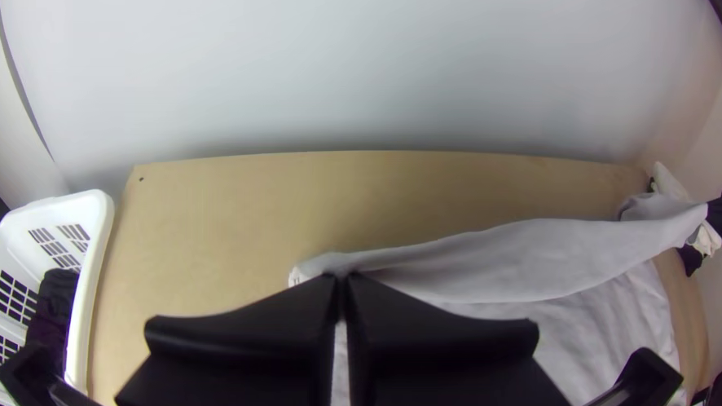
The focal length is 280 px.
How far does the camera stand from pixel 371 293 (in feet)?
0.25

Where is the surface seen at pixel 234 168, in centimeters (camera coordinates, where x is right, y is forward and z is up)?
(-14.5, 29.8, 4.0)

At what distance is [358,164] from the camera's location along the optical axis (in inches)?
12.84

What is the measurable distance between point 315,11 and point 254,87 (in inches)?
5.57

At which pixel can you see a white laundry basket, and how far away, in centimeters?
(99, 241), 19.3 centimeters

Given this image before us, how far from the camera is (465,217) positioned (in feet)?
0.98

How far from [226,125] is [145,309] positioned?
0.31 m

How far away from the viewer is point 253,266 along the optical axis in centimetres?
23.0

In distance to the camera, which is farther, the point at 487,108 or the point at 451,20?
the point at 487,108

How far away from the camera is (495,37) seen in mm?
339

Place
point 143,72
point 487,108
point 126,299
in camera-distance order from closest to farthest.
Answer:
1. point 126,299
2. point 143,72
3. point 487,108

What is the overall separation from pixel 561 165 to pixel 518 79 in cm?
16.8

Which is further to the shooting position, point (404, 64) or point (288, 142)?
point (288, 142)

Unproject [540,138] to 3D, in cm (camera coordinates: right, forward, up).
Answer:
(39.7, 51.5, 14.1)

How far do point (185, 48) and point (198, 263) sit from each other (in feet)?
0.96

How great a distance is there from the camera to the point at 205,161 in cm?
29.9

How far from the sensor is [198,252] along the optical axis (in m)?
0.23

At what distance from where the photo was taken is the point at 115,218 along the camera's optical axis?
230 mm
